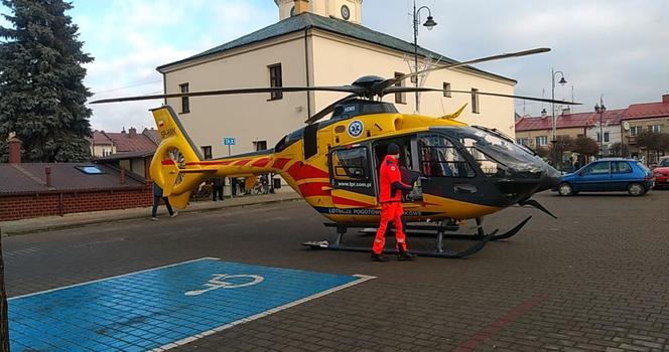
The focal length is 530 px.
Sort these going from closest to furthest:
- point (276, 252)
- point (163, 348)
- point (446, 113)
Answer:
point (163, 348) < point (276, 252) < point (446, 113)

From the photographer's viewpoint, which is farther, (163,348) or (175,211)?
(175,211)

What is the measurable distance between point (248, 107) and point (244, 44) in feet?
12.7

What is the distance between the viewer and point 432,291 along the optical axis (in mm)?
7121

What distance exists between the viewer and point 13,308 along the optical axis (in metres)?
7.20

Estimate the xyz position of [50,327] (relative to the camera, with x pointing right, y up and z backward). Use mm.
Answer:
(-3317, -1773, -6223)

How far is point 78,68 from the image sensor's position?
3212 cm

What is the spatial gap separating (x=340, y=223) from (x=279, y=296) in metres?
3.91

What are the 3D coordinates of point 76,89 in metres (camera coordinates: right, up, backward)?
(-15.75, 5.31, -32.44)

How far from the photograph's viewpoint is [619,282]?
7254 mm

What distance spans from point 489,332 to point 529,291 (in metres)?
1.88

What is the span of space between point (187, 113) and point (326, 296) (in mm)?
32468

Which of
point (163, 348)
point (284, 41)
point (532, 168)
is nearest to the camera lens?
point (163, 348)

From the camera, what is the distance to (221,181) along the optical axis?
87.9 feet

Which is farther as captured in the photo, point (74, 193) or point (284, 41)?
point (284, 41)

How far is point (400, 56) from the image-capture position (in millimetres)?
36219

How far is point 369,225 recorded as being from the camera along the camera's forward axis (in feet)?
35.3

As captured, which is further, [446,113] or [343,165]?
[446,113]

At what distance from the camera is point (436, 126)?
9.94m

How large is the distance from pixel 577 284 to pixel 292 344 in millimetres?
4221

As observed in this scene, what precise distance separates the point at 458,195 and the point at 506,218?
21.7ft

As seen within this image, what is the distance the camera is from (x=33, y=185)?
20.6 m

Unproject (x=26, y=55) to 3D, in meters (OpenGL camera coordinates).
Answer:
(-17.78, 6.95, -30.73)
